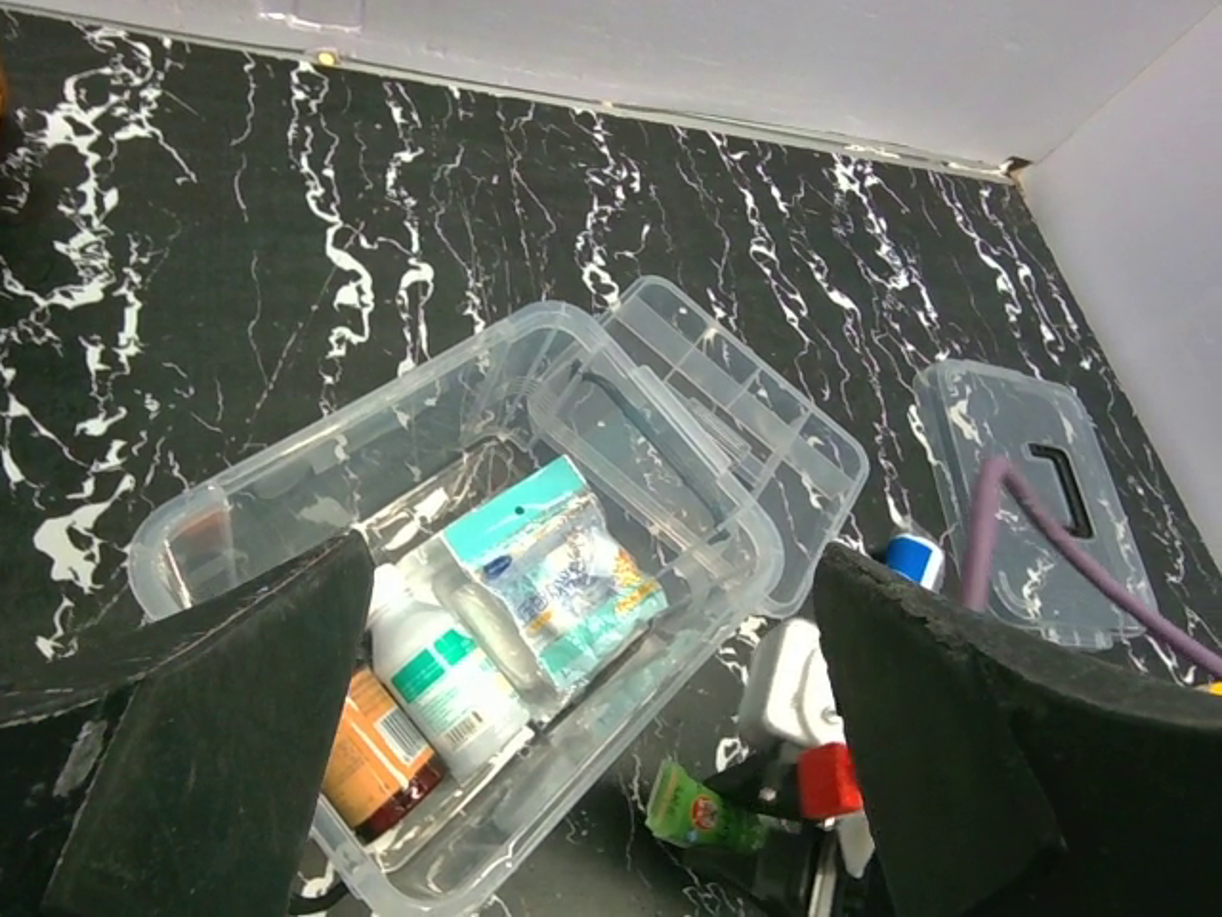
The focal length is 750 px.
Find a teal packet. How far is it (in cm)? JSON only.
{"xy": [537, 545], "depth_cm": 37.5}
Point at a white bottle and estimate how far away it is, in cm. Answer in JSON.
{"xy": [455, 696], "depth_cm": 32.6}
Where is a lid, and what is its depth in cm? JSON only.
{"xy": [982, 411], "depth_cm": 61.8}
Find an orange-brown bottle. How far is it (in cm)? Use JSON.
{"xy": [384, 768], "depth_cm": 30.3}
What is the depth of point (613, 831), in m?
0.370
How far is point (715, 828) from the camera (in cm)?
34.8
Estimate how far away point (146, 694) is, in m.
0.076
